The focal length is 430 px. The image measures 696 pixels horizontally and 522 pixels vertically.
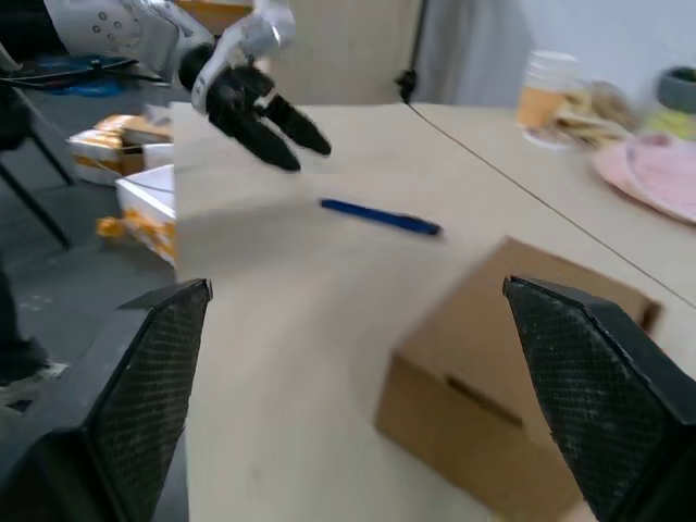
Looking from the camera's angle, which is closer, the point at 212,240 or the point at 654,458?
the point at 654,458

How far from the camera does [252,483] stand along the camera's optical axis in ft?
0.647

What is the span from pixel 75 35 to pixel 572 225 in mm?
490

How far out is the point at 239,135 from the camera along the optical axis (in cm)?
37.1

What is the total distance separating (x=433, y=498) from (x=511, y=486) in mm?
37

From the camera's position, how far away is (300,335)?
27.8 cm

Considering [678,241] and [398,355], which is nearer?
[398,355]

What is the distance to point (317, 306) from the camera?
0.304m

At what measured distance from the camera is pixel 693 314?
0.334m

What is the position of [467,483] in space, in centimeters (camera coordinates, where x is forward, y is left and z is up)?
(19.9, -5.8, -10.6)

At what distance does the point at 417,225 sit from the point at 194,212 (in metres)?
0.206

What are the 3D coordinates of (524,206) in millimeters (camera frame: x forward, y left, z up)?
(473, -202, 57)

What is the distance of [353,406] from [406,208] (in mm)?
251

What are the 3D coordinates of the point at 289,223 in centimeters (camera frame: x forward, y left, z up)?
(39.2, 4.8, 3.1)

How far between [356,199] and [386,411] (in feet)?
0.880

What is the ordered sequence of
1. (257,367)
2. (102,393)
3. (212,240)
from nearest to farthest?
(102,393) < (257,367) < (212,240)

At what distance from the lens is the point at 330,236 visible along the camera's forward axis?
1.255 feet

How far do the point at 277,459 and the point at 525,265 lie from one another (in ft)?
0.609

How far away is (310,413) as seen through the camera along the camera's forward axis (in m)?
0.230

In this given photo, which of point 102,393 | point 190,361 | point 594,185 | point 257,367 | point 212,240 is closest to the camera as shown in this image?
point 102,393

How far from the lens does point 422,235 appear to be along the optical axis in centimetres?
40.1

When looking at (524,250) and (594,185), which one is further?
(594,185)

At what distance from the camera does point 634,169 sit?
52.0 centimetres
